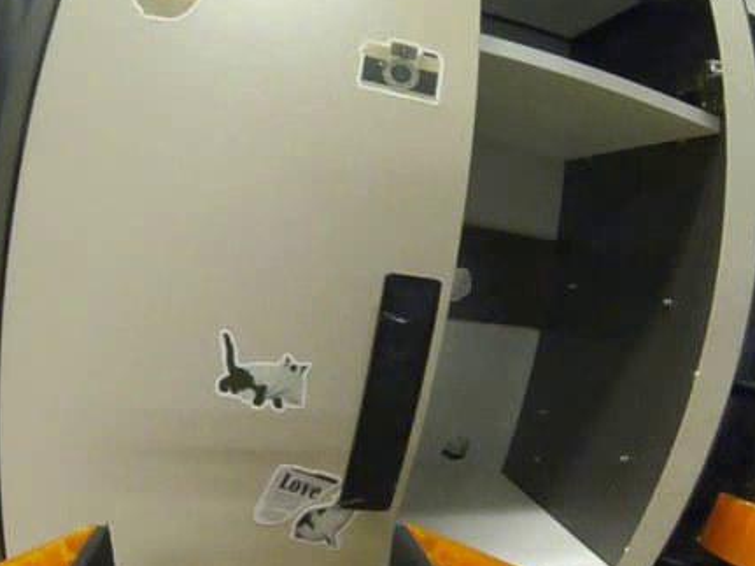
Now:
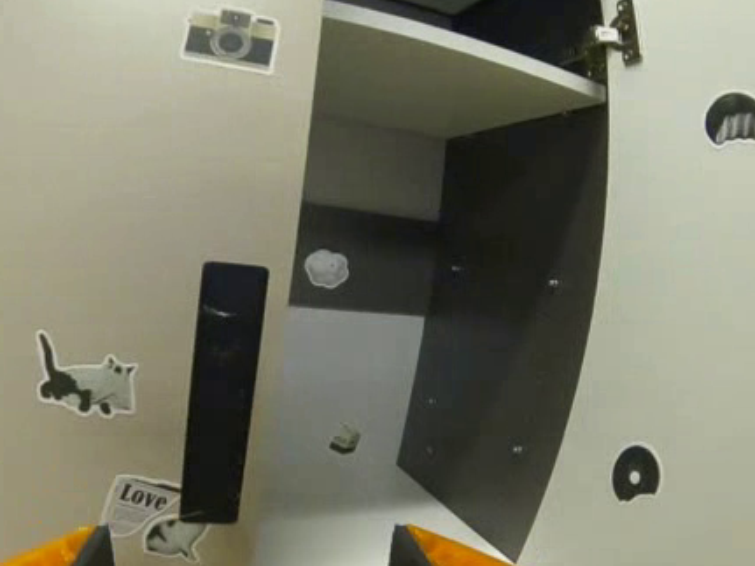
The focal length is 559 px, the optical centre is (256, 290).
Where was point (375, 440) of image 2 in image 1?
[484, 448]
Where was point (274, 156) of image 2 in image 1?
[440, 180]
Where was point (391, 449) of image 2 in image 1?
[498, 457]
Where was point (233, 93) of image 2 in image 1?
[404, 121]
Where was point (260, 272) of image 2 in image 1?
[433, 284]
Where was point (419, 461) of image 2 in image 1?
[523, 469]
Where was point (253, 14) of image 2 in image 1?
[419, 48]
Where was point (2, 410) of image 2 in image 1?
[181, 402]
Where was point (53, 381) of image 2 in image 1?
[232, 376]
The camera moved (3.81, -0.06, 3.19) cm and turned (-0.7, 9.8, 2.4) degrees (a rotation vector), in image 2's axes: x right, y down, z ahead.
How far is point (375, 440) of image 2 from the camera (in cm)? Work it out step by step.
In image 1: (484, 448)
Lens distortion: too large to triangulate
Depth by eye ≈ 64.4 cm
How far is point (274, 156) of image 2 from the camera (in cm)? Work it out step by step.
In image 1: (440, 180)
Lens distortion: too large to triangulate
Depth by eye ≈ 26.7 cm
